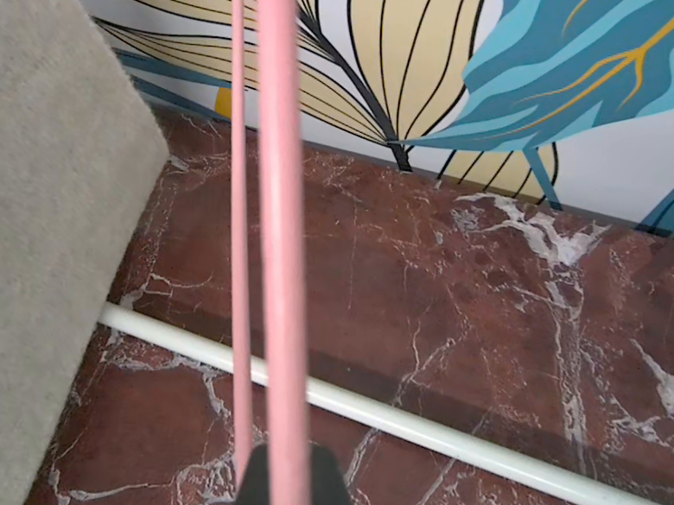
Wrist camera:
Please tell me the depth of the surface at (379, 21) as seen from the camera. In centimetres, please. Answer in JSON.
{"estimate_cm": 34.8}
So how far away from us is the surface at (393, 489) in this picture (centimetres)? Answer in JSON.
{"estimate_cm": 35.9}
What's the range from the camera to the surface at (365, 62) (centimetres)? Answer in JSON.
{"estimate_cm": 37.9}
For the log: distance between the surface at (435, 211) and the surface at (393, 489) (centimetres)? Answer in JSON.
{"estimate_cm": 17.0}
